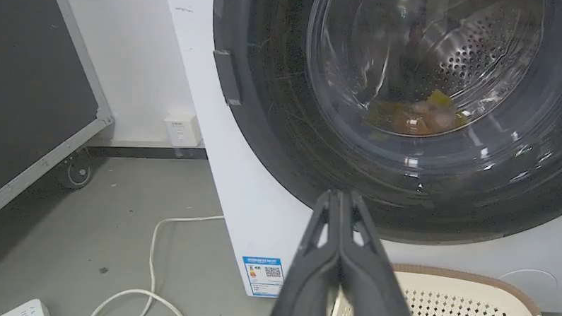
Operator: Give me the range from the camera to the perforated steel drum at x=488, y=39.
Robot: 36.8 cm.
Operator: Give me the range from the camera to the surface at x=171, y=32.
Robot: 103.2 cm.
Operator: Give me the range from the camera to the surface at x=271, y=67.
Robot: 40.5 cm.
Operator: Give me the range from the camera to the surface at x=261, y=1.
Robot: 37.2 cm.
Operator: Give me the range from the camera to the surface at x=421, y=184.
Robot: 43.0 cm.
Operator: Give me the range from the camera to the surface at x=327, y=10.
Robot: 39.2 cm.
